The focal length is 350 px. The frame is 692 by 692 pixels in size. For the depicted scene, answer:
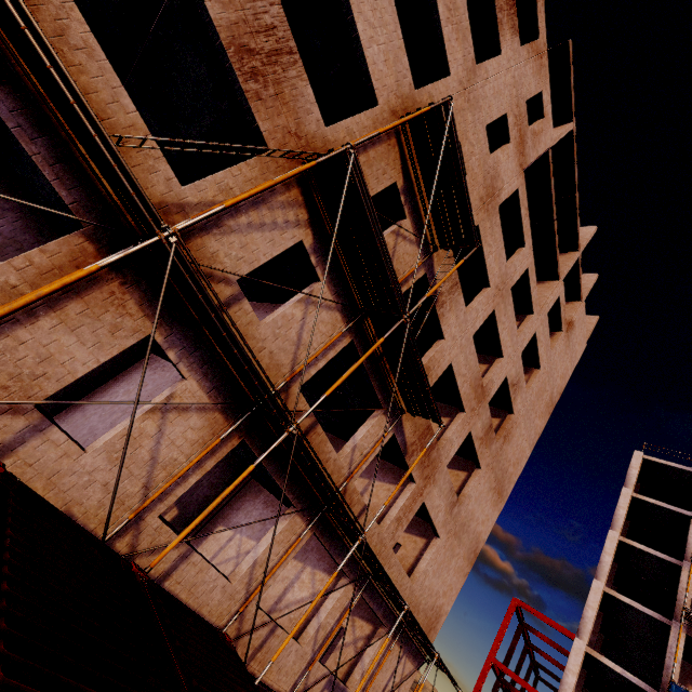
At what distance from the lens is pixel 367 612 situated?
14352mm

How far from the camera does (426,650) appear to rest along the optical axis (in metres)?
14.2

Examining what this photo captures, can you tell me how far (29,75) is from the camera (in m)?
4.80

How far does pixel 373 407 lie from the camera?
12.9 m

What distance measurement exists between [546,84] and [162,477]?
22.2 m

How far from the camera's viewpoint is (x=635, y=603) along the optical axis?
877 inches

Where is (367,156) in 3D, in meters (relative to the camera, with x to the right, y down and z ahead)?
(0.58, -5.19, 9.47)

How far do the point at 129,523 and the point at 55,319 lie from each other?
158 inches

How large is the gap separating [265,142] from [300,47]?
18.4 feet

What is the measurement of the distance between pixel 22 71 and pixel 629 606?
35.6m

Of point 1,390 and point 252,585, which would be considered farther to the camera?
point 252,585

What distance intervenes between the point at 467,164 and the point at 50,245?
1287cm

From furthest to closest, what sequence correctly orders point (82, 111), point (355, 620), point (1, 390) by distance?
point (355, 620), point (1, 390), point (82, 111)

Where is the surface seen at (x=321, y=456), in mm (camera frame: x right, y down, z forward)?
(-688, 3133, 9781)

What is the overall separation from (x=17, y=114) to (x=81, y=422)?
28.7 ft

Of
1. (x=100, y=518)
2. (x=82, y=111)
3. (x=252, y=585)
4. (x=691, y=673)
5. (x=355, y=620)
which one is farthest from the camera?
(x=691, y=673)

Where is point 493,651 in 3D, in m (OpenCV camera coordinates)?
(9.71, 20.10, 22.77)

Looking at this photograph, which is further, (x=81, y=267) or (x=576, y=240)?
(x=576, y=240)

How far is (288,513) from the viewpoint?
9.00m

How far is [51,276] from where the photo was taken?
5.41 meters

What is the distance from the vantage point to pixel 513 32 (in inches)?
544

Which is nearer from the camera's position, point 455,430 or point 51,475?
point 51,475

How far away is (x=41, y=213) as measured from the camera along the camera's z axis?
35.4 feet
